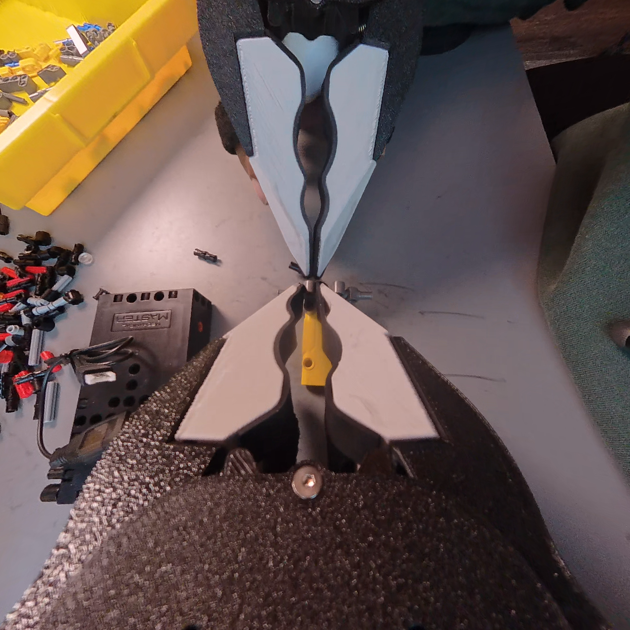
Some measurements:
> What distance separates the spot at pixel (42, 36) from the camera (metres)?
0.269 m
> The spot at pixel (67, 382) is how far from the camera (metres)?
0.164 m
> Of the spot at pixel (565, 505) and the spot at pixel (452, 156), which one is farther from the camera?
the spot at pixel (452, 156)
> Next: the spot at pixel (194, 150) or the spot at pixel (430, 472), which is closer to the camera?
the spot at pixel (430, 472)
